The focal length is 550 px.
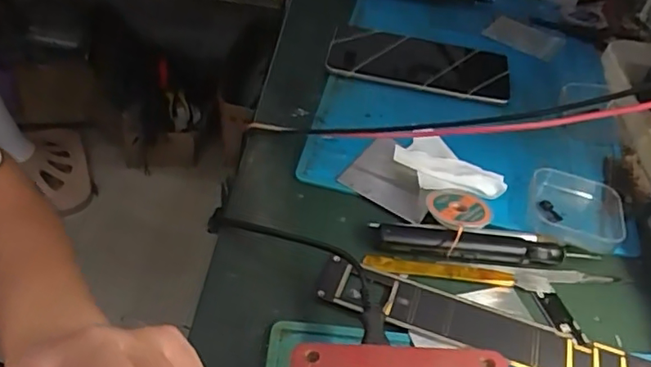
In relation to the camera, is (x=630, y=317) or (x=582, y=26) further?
(x=582, y=26)

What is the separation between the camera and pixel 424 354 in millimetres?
249

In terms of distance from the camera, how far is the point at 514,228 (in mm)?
379

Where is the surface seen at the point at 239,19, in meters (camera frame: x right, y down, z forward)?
(-0.221, -0.420, 1.406)

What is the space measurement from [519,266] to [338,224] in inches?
4.76

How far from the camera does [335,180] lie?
1.302 ft

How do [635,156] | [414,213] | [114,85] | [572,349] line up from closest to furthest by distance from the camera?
[572,349] < [414,213] < [635,156] < [114,85]

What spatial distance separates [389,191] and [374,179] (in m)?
0.014

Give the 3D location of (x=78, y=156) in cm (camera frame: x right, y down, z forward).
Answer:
(-60.3, -6.7, 134.3)

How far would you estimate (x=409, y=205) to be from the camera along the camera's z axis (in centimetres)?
38.2

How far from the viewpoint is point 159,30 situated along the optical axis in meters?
1.534

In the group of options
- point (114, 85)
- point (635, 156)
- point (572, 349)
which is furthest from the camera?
point (114, 85)

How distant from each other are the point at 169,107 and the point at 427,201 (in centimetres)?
108.3

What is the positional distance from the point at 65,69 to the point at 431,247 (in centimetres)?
123.6

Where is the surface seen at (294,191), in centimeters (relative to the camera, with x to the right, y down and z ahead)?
(-2.2, 0.6, 39.0)

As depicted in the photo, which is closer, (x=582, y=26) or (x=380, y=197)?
(x=380, y=197)

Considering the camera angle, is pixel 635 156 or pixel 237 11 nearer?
pixel 635 156

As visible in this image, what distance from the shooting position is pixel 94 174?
4.334ft

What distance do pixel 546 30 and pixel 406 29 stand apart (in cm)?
14.0

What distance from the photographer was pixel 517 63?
513 mm

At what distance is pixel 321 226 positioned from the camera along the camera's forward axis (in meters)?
0.372

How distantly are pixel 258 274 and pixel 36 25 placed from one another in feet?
4.068

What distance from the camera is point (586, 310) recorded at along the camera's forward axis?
0.345 metres
